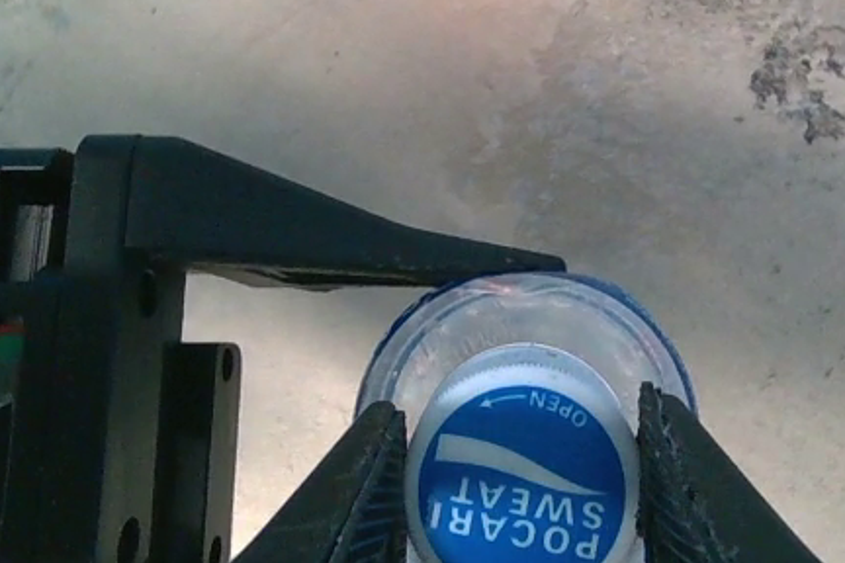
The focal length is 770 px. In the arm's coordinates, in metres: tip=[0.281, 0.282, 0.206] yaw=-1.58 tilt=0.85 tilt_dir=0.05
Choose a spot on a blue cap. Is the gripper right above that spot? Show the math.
Blue cap: at (523, 491)
Spot straight below the gripper: (524, 440)
Offset right in the image ≈ 0.000 m
Offset up in the image ≈ -0.005 m
Image right, in the arm's axes = (cos(yaw), sin(yaw)) = (cos(-1.58), sin(-1.58)) = (-0.009, -1.000)
Image up, in the arm's axes = (-sin(yaw), cos(yaw)) = (1.000, -0.009)
Move = offset right × image right + offset up × image up = 0.000 × (-0.009, -1.000) + (-0.005) × (1.000, -0.009) = (-0.005, 0.000) m
New position = tip + move = (0.281, 0.282) + (-0.005, 0.000) = (0.276, 0.282) m
Length of the move = √((-0.005)² + 0.000²) = 0.005 m
Lined up (within 0.02 m)? 0.005 < 0.02, so yes
